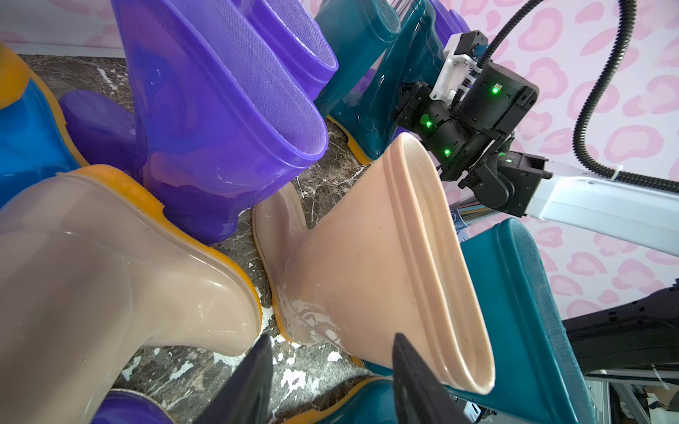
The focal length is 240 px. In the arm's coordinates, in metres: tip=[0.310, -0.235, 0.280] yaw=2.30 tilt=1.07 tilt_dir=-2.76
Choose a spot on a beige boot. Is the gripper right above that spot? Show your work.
Beige boot: pixel (369, 277)
Where the gripper would land: (226, 350)
Offset right in the image ≈ 0.065 m
Offset up in the image ≈ 0.045 m
Image right, in the arm's axes = (cos(yaw), sin(yaw)) = (cos(2.30), sin(2.30)) = (-0.666, 0.746)
Image up, in the arm's axes = (-sin(yaw), cos(yaw)) = (-0.746, -0.666)
Move = offset right × image right + offset up × image up = 0.065 × (-0.666, 0.746) + 0.045 × (-0.746, -0.666) = (-0.077, 0.019) m
New position = tip + move = (0.310, -0.235) + (-0.077, 0.019) = (0.233, -0.216) m
Distance to move = √((-0.077)² + 0.019²) = 0.079 m
Lined up (within 0.02 m)? 0.079 ≥ 0.02, so no
